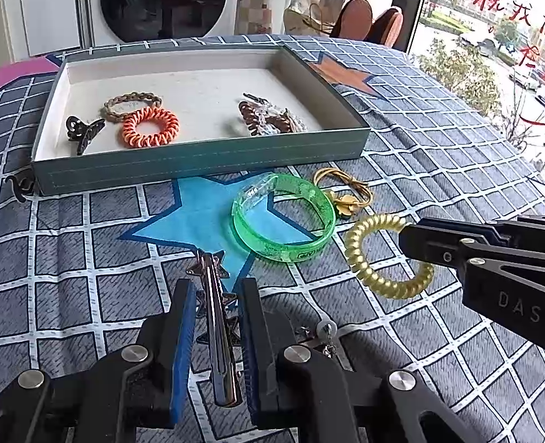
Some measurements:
How far into the scene is the small pearl earring located at (324, 332), counting from the camera? Give it in mm. Just the number. 189
Give the depth of the silver metal hair clip located at (218, 332) relative to the camera. Give it in mm. Just the number. 113
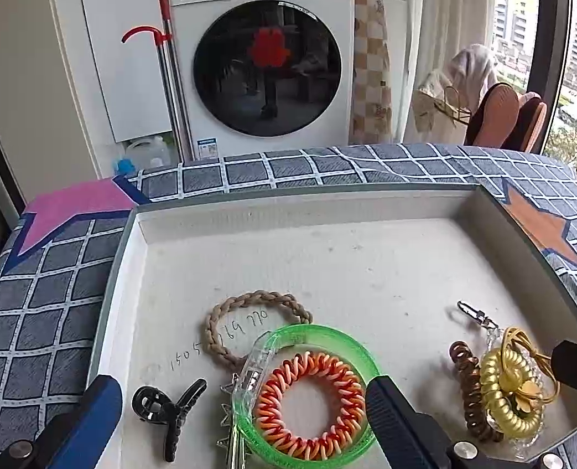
How far into the scene is the silver metal spiked clip located at (232, 461), counting from the camera? Give it in mm. Just the number. 123
Give the depth of the point at (300, 173) relative to the camera. Give it in mm. Just the number. 325
